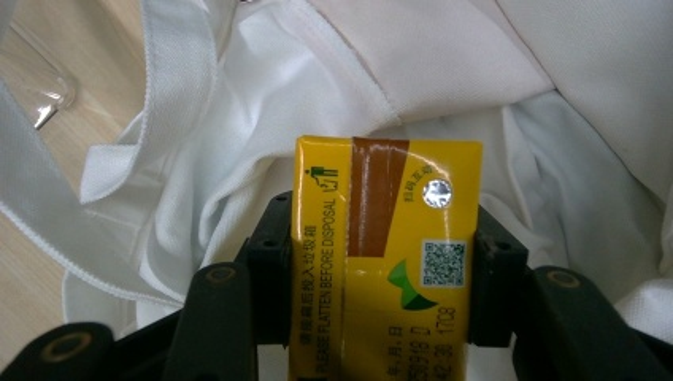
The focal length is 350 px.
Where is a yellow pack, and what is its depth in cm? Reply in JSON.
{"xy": [386, 194], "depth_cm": 7.1}
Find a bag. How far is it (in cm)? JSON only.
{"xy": [534, 76], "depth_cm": 14.6}
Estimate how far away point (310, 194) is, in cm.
7.1
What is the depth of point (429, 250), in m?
0.07
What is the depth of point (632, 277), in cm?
14.4
